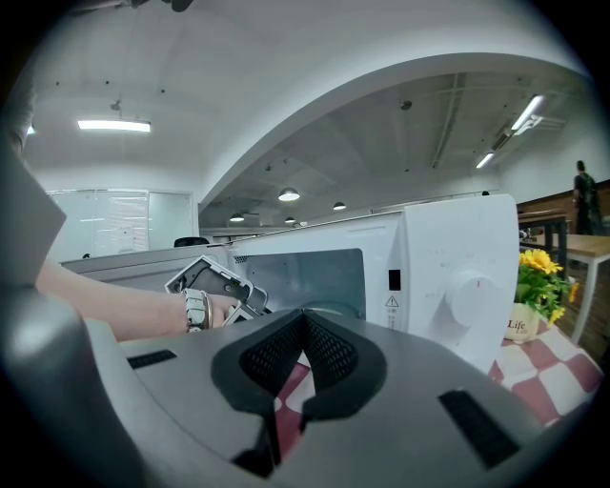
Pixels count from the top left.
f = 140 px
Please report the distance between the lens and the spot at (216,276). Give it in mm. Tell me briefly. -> The estimated depth of the spot at (216,276) from the camera is 168 mm.
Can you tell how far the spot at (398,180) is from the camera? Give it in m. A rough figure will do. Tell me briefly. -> From the viewpoint of this photo, the spot at (398,180) is 4.71 m away.
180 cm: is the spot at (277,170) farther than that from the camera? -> Yes
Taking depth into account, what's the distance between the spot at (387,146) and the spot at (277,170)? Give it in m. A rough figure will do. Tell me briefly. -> The 3D distance between the spot at (387,146) and the spot at (277,170) comes to 3.15 m.
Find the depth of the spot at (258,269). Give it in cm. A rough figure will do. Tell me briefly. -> The spot at (258,269) sits 39 cm from the camera.
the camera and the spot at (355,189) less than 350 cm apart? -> No
